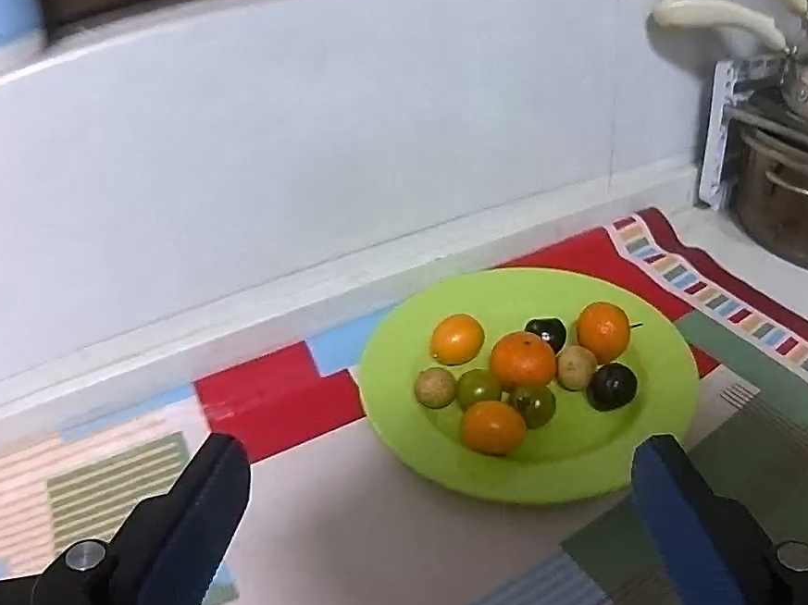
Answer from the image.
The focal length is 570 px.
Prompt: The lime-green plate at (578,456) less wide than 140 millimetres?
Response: nope

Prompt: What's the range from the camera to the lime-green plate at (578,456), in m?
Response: 0.305 metres

